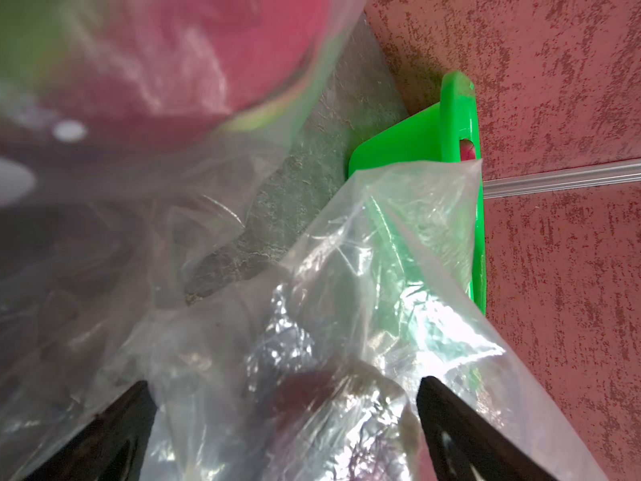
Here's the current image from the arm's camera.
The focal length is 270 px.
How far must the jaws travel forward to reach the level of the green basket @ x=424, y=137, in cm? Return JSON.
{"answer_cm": 14.7}

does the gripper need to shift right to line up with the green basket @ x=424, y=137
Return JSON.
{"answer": true}

